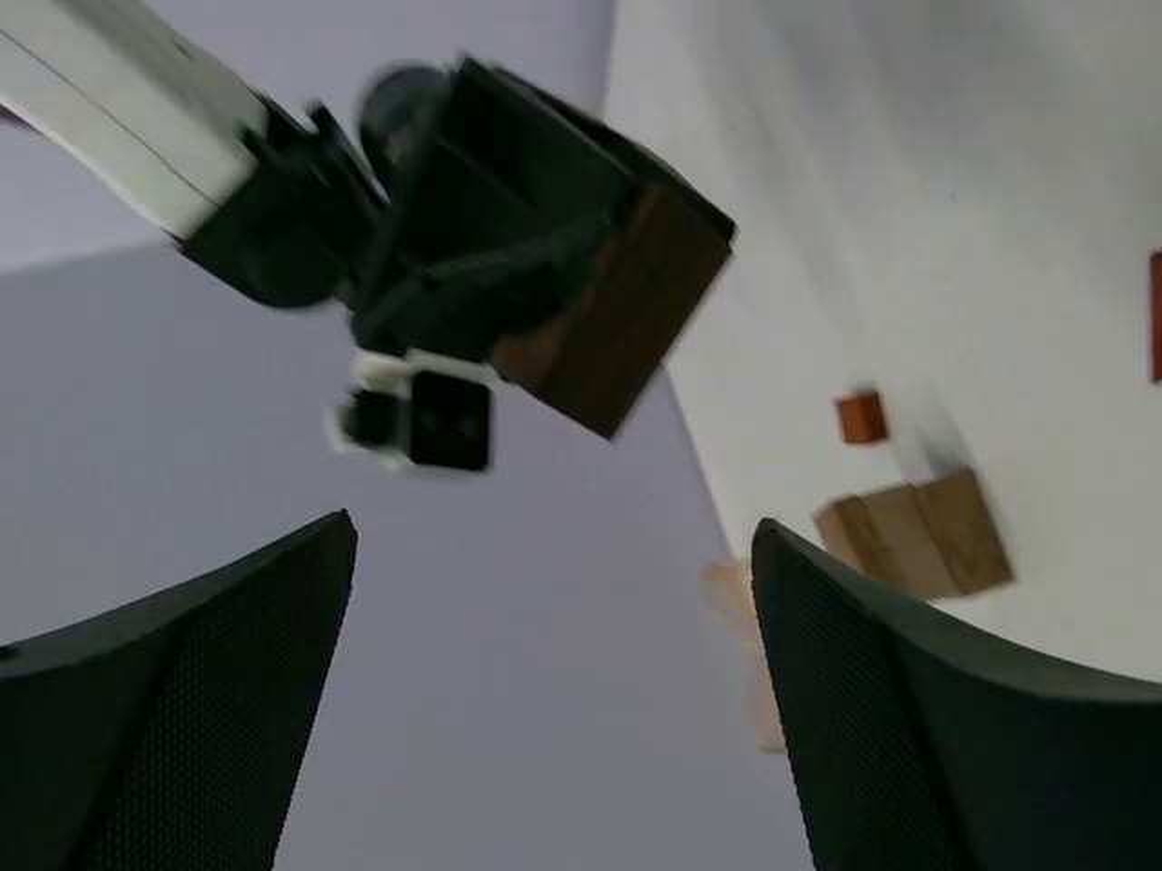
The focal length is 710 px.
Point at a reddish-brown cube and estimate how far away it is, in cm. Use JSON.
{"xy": [861, 412], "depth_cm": 42.7}
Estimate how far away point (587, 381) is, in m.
0.179
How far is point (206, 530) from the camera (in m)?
0.731
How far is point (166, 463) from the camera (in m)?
0.751
